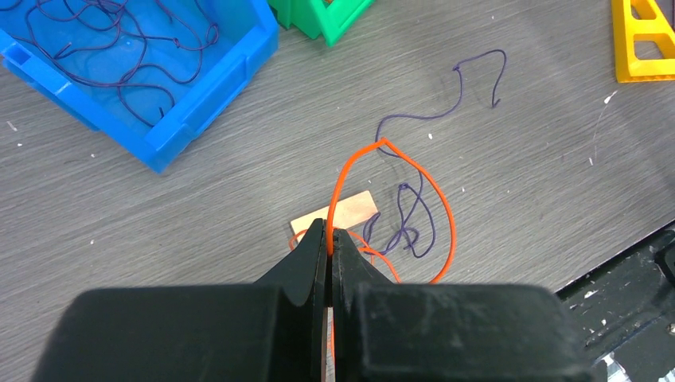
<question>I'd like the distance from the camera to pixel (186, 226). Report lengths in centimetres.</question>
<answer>around 29cm</answer>
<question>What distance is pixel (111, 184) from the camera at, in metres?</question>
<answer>around 0.29m</answer>
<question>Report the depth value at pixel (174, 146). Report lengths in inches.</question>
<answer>around 10in</answer>
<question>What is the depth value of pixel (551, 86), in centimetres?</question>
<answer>around 38cm</answer>
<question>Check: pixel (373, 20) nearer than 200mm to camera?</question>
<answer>nope</answer>
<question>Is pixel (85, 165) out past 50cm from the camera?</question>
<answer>nope</answer>
